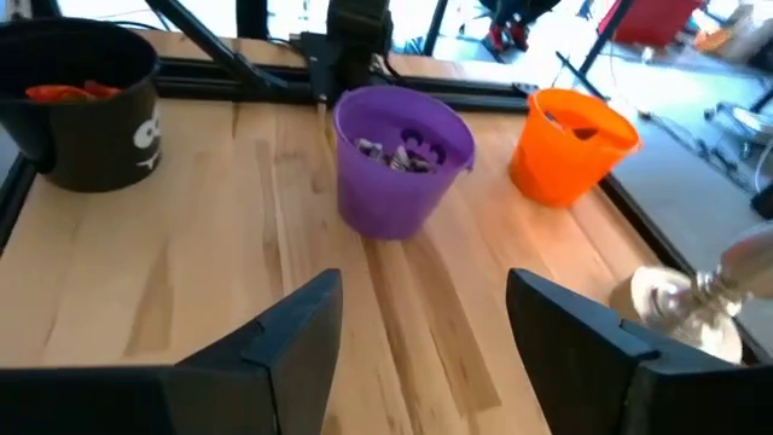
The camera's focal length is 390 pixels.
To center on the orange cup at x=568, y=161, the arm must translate right.
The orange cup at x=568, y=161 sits 49.5 centimeters from the camera.
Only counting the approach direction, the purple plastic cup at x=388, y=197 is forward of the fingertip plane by 26.7 centimeters.
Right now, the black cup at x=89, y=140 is 38.0 centimeters from the gripper tips.
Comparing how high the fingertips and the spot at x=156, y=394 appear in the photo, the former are higher.
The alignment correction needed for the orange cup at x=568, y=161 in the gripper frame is 20.7 centimeters to the right and 5.0 centimeters down.
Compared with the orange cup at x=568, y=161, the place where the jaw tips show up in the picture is lower.
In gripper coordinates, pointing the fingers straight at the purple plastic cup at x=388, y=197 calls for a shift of 1.8 centimeters to the left and 5.9 centimeters down.
